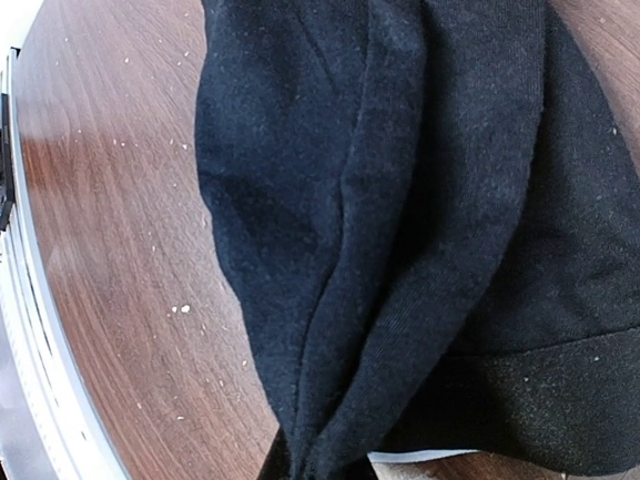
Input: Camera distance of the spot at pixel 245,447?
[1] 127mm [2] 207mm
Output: [1] 127mm
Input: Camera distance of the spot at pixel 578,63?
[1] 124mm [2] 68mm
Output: [2] 68mm
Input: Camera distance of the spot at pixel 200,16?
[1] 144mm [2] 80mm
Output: [1] 144mm
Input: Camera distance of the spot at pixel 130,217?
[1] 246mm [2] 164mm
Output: [2] 164mm
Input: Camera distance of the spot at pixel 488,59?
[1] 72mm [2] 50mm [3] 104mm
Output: [1] 72mm
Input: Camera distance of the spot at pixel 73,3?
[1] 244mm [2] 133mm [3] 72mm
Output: [1] 244mm
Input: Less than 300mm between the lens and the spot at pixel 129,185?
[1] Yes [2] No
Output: [1] Yes
